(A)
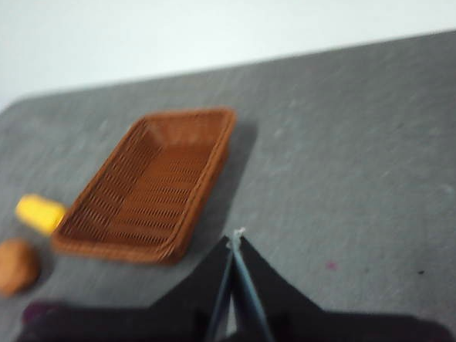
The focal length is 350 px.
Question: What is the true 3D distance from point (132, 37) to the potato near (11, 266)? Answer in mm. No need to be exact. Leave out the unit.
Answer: 568

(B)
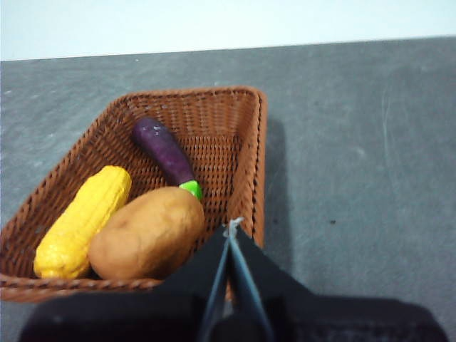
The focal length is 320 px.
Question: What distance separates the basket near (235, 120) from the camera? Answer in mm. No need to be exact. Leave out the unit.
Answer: 406

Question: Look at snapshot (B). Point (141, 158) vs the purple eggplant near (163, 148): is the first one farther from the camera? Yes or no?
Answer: Yes.

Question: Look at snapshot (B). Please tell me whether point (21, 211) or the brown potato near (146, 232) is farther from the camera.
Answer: point (21, 211)

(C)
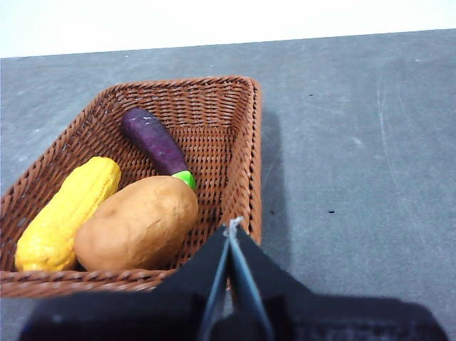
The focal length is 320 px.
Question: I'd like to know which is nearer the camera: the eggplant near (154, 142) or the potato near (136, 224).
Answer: potato

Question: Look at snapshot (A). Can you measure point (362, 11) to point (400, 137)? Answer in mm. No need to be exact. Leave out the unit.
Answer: 317

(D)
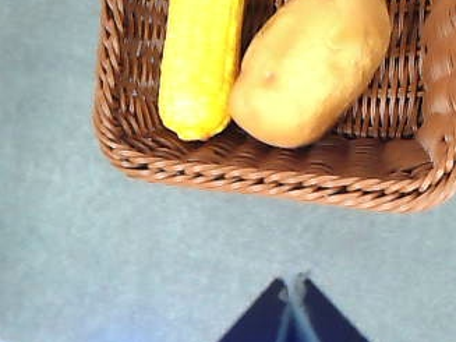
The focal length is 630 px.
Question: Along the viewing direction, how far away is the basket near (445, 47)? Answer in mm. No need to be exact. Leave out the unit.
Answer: 286

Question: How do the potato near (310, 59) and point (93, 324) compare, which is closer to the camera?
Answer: potato near (310, 59)

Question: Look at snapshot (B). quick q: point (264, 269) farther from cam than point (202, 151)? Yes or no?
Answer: No.

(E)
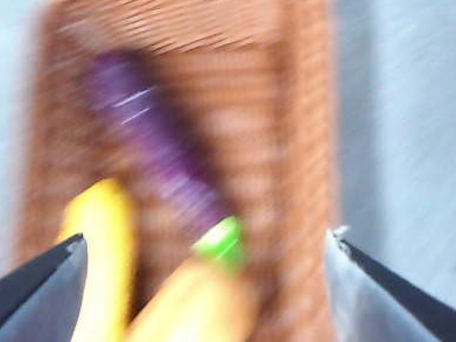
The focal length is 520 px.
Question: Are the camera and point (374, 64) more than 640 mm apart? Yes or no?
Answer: No.

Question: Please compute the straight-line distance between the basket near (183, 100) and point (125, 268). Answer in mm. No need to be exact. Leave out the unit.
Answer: 120

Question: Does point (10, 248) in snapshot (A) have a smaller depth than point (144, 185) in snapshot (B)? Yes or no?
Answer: No.

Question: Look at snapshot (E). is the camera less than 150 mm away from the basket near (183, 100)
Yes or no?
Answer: No.

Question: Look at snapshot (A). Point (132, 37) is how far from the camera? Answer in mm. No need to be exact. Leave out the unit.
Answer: 827

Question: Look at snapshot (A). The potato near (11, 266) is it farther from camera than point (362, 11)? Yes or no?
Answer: No.

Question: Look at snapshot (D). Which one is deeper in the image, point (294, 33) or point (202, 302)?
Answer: point (202, 302)

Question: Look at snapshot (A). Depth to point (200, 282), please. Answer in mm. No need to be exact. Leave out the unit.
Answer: 90

